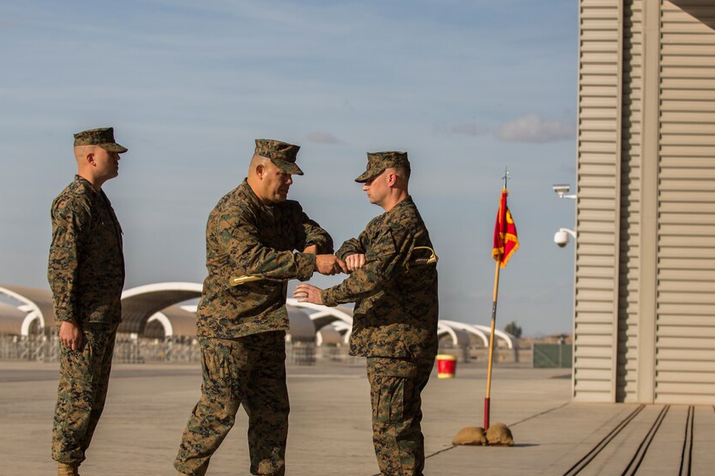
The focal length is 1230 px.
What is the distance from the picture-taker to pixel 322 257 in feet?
21.4

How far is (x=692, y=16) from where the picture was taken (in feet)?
71.5

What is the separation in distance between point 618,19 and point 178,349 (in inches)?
1878

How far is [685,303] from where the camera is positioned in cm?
2121

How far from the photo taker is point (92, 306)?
720cm

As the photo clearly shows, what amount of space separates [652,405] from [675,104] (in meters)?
5.25

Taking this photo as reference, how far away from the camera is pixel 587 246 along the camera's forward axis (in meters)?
21.4

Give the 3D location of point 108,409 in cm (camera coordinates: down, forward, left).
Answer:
(244, 1747, 354)

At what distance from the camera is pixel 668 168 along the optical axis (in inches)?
844

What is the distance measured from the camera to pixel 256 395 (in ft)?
22.2

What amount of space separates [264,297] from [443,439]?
712 centimetres

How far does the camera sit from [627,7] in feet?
71.8

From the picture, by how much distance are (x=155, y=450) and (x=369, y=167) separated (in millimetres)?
5185

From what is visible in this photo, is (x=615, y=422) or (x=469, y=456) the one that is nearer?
(x=469, y=456)

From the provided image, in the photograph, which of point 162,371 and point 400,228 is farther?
point 162,371

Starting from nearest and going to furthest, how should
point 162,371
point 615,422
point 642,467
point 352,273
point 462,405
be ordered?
point 352,273, point 642,467, point 615,422, point 462,405, point 162,371

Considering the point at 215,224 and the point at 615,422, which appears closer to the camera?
the point at 215,224

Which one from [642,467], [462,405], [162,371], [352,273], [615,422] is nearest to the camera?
[352,273]

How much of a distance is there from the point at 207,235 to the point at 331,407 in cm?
1256

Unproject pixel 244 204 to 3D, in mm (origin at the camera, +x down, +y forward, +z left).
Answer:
(-183, 6727, 617)

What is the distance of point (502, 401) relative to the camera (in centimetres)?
2229

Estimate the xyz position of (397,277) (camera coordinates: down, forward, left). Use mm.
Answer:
(213, 6629, -215)

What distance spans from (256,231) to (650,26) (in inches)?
652
